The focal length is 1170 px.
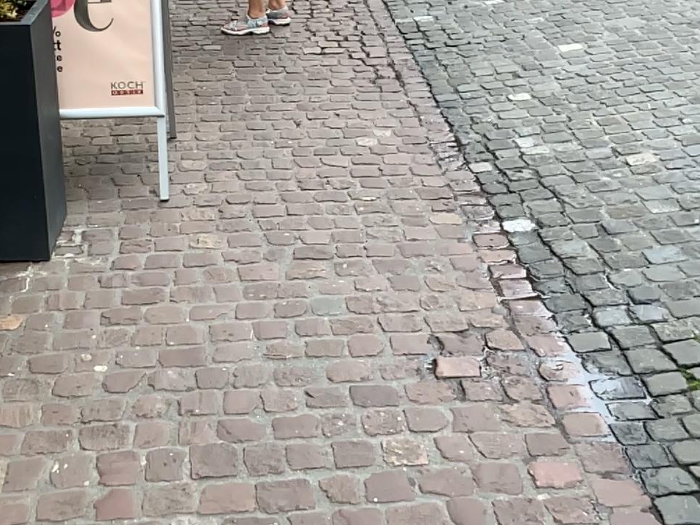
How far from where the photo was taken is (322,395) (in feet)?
8.88

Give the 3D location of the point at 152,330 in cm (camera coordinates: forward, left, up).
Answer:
(298, 50, -17)

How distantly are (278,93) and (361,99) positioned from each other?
13.8 inches

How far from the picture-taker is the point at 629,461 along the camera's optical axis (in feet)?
8.16

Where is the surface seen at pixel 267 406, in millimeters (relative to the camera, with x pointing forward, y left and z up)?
(2660, 186, -323)

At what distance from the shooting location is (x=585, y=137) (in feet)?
13.9

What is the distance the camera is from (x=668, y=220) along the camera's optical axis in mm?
3546

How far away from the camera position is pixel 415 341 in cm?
295

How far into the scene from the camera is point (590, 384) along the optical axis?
2.76m

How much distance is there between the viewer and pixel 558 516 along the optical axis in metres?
2.32

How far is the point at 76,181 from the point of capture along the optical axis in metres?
3.96

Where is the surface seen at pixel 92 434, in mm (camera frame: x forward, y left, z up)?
(2547, 560, -372)

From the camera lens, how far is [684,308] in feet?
10.0
